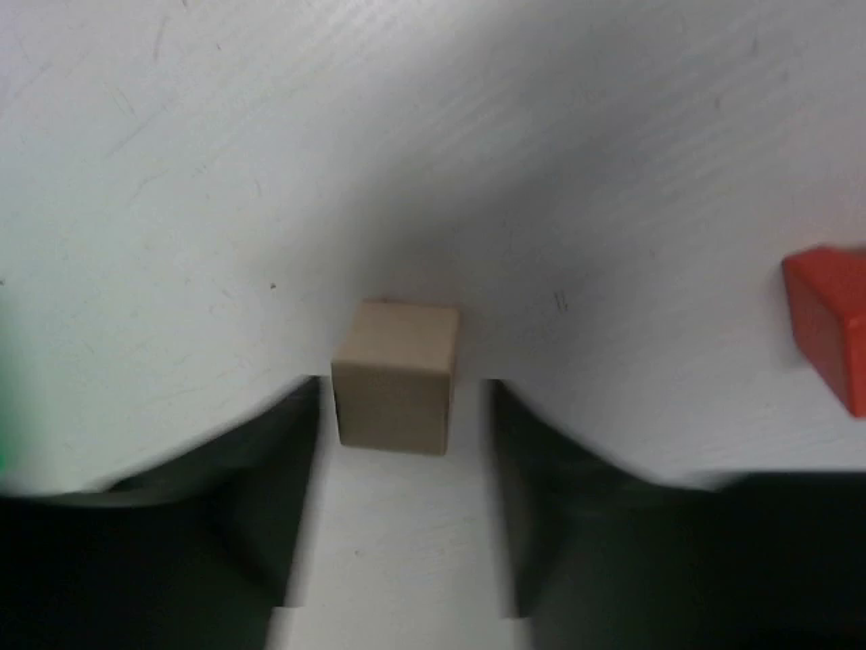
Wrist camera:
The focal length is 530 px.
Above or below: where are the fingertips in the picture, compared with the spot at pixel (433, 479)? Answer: above
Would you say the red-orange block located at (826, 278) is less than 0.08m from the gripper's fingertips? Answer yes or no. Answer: no
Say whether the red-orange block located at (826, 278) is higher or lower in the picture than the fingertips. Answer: higher
